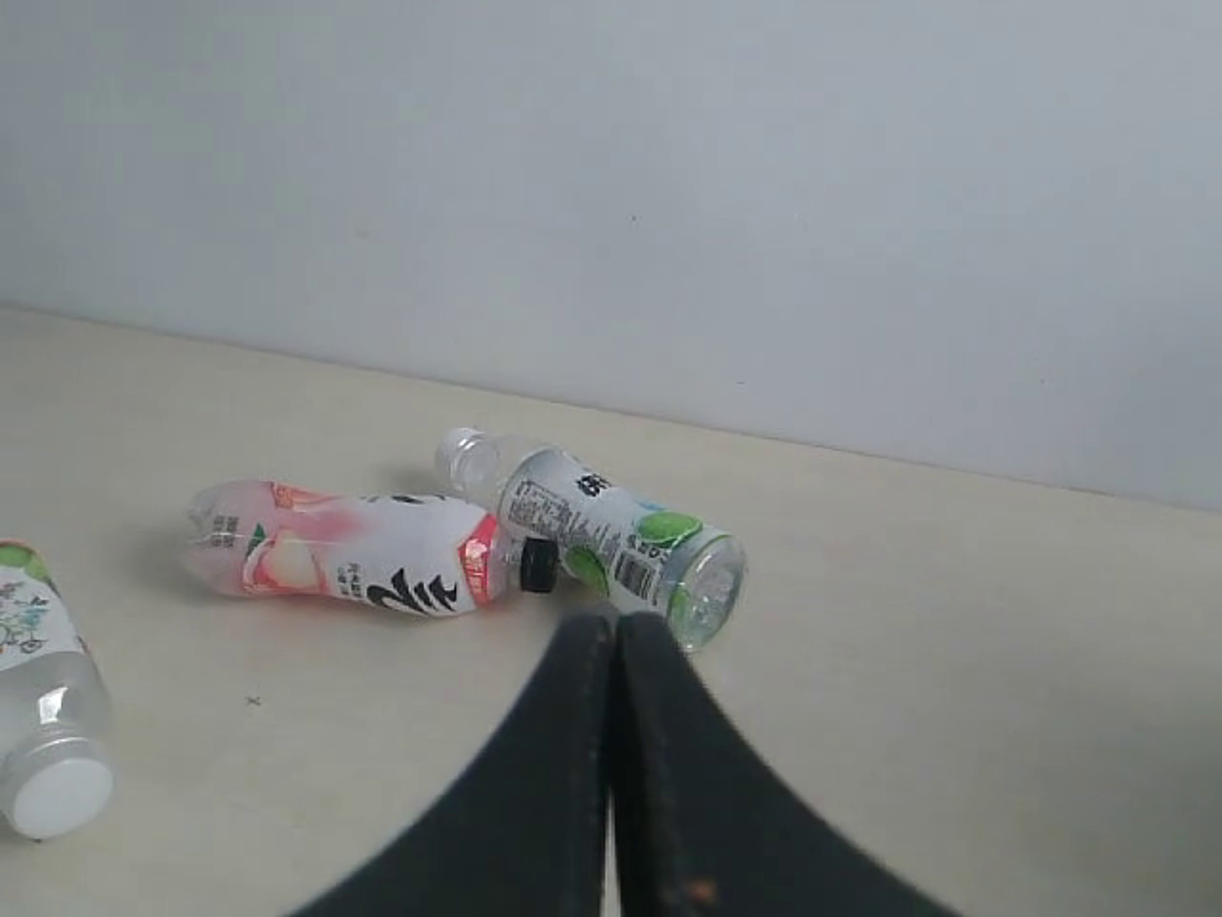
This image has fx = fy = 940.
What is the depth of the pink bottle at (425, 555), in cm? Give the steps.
True size ~ 20.2 cm
Edge pixels: (193, 535), (556, 567)
Size in pixels = sqrt((556 - 193)**2 + (567 - 535)**2) = 364 px
Distance = focal length * true size / size in pixels = 940 * 20.2 / 364 = 52.2 cm
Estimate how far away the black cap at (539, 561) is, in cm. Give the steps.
True size ~ 2.9 cm
Edge pixels: (536, 590), (542, 539)
Size in pixels = sqrt((542 - 536)**2 + (590 - 539)**2) = 51 px
Distance = focal length * true size / size in pixels = 940 * 2.9 / 51 = 53.5 cm
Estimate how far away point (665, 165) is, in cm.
68.3
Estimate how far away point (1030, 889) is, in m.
0.408
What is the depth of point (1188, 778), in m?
0.466
